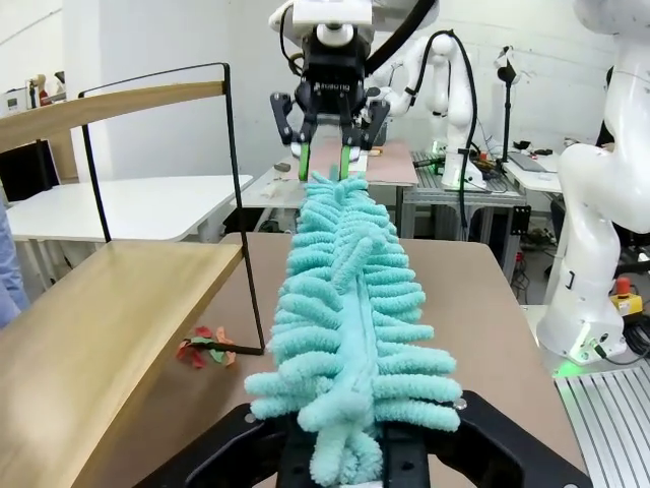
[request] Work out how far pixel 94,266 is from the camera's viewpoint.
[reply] Maybe 37.0cm.
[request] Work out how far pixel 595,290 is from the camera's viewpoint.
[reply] Maybe 53.5cm.
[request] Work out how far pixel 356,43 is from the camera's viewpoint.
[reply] Maybe 36.0cm.
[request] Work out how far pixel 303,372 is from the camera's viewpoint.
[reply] Maybe 9.6cm.
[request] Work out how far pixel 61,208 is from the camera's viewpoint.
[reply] Maybe 117.1cm.
